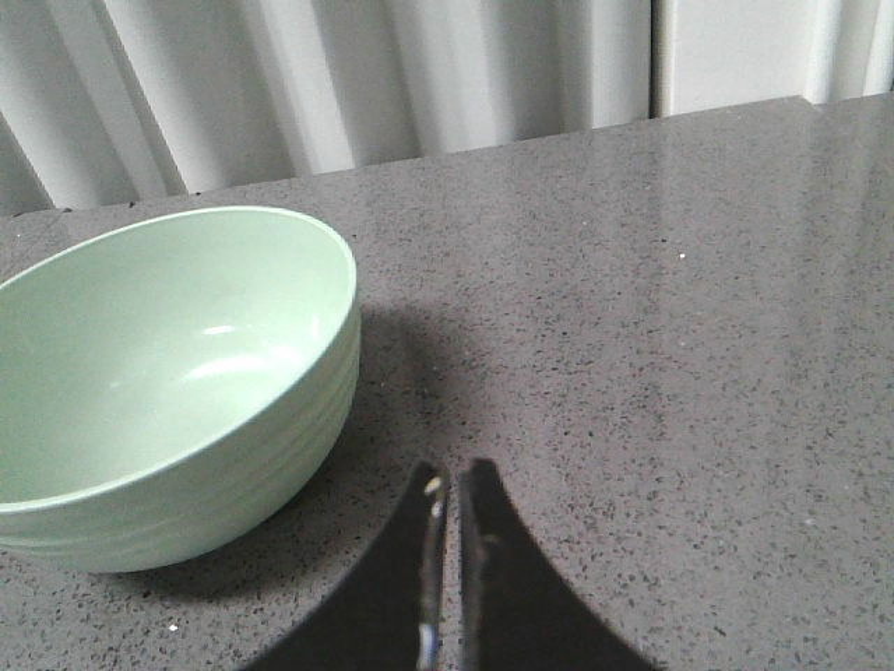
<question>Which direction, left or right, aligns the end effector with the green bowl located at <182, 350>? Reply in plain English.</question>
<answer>In this image, the green bowl located at <182, 350> sits on the gripper's left.</answer>
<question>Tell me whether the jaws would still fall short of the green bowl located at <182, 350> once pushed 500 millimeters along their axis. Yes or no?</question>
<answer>no</answer>
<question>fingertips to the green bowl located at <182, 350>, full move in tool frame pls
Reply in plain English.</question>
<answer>In the gripper's own frame, the offset from the fingertips to the green bowl located at <182, 350> is 148 millimeters left, 80 millimeters down and 258 millimeters forward.</answer>
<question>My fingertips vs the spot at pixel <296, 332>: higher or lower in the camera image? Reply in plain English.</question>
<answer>In the camera image, the fingertips appear lower than the spot at pixel <296, 332>.</answer>
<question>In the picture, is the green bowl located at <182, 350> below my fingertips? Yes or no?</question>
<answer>No.</answer>
